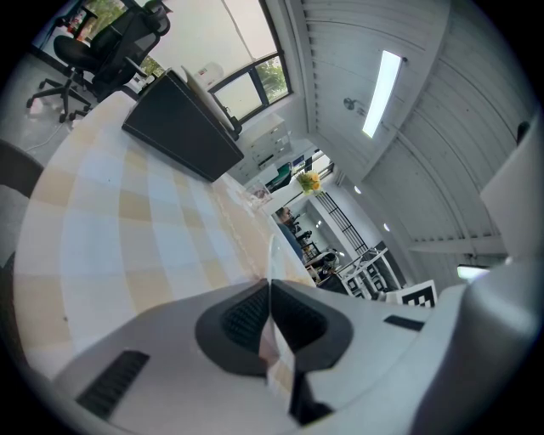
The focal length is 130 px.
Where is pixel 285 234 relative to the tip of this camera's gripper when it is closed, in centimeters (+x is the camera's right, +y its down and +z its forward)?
(8.2, 5.7, 69.2)

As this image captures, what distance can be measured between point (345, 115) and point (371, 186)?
1681mm

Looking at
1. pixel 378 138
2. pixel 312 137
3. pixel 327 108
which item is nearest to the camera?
pixel 378 138

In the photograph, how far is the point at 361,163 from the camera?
7.734 ft

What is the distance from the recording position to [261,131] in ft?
7.07

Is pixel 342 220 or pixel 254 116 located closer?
pixel 254 116

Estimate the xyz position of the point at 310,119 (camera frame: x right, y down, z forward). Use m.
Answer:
(0.993, -2.443, 2.685)

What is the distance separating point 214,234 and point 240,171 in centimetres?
267.5

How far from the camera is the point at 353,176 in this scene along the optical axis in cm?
260.5

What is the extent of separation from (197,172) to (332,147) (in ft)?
11.70

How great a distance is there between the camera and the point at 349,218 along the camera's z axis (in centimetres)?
350.7

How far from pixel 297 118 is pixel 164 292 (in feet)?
11.80

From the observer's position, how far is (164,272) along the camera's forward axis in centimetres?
7.6

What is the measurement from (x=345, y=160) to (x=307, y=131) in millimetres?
1344

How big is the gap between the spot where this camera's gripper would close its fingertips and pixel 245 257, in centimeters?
11.0

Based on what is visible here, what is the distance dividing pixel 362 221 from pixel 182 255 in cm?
431.6

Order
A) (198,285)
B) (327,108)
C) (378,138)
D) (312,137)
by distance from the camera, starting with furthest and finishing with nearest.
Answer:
(312,137)
(327,108)
(378,138)
(198,285)

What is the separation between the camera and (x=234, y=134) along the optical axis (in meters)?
2.06

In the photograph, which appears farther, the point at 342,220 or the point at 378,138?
the point at 342,220

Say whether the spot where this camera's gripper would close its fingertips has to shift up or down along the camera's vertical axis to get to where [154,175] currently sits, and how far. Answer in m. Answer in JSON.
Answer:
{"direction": "up", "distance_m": 0.103}

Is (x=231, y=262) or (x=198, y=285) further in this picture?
(x=231, y=262)

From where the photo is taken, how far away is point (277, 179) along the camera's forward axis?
362.4cm

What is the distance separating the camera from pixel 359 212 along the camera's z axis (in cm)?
343.1

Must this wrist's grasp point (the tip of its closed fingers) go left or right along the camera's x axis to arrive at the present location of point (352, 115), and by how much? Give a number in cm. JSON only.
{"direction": "right", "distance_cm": 146.7}

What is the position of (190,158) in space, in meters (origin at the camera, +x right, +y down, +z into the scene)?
(-0.140, -0.102, 0.192)

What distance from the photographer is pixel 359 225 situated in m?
3.37

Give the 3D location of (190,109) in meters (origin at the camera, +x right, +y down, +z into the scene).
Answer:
(-0.107, -0.145, 0.125)
